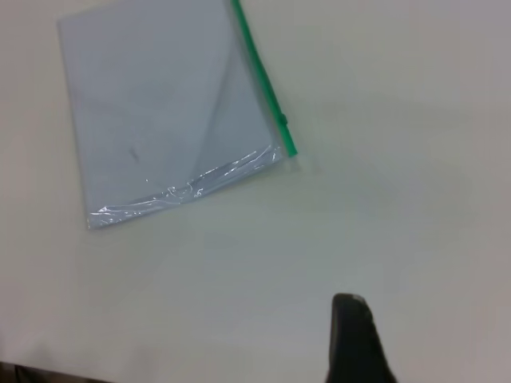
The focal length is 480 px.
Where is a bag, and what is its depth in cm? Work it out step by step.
Position in the image: (159, 112)
Opposite edges: (74, 125), (264, 69)
Apparent span = √((264 - 74)² + (125 - 69)²) = 198 px
Physical span ≈ 23.1 cm
Depth = focal length × physical span / apparent span = 480 × 23.1 / 198 = 56.0 cm
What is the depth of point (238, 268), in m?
0.478
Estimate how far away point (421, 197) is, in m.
0.478
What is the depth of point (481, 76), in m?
0.521
